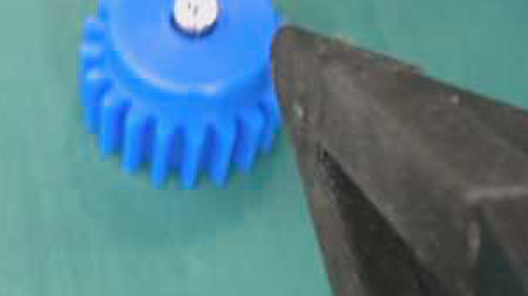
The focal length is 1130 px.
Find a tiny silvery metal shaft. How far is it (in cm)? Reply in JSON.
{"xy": [197, 11], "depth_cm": 32.2}
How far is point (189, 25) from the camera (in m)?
0.32
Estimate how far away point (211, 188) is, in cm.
34.3
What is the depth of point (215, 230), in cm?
33.5
